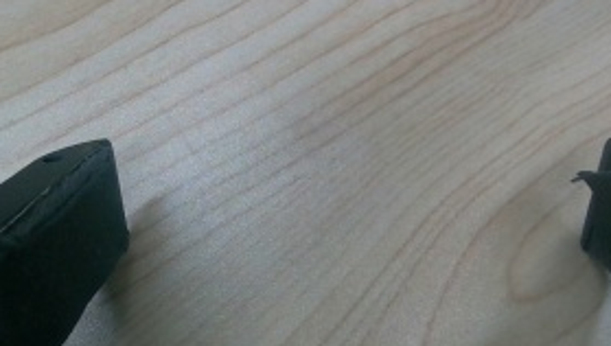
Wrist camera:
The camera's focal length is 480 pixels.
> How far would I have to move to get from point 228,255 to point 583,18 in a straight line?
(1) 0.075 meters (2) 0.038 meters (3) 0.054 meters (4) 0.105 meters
4
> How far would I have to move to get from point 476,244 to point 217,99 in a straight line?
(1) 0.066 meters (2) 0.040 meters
1
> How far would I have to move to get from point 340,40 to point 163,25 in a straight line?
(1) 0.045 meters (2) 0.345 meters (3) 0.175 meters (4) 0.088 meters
1
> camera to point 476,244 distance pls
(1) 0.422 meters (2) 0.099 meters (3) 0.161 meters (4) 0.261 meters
2
